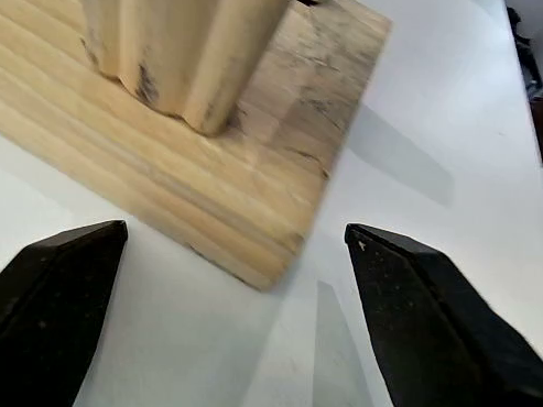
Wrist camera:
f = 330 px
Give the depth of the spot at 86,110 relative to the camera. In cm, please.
9.2 cm.
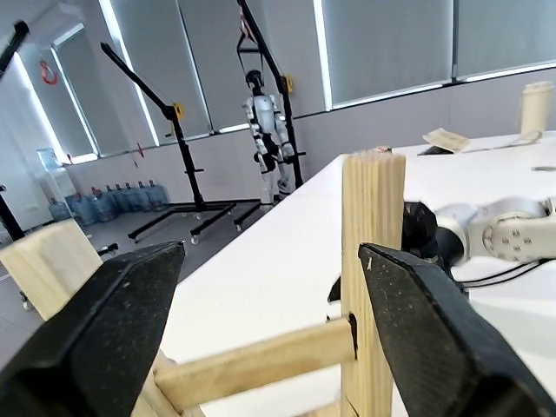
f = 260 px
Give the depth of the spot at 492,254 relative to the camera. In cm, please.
29.4 cm.
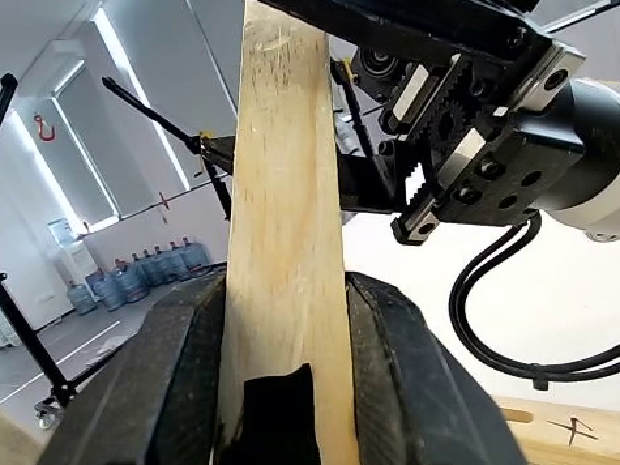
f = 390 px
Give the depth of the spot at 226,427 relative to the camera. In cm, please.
7.7 cm.
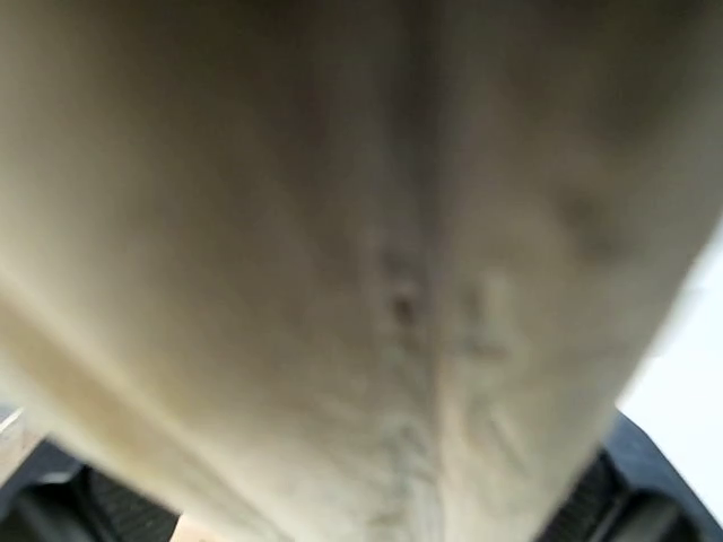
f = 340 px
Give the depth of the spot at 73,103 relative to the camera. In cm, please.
7.4 cm.
